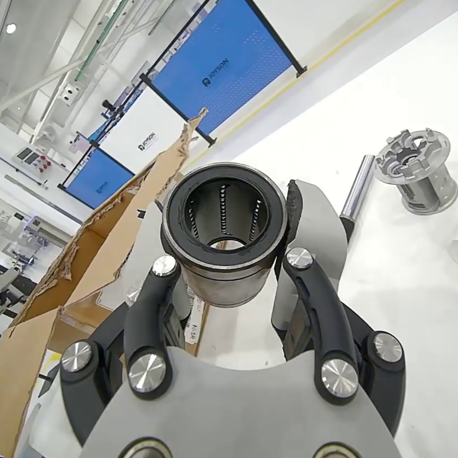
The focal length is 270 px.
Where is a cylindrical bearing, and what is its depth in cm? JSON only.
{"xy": [225, 216], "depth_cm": 13.1}
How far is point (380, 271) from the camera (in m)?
0.22
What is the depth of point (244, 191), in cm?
11.7
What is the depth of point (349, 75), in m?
1.99
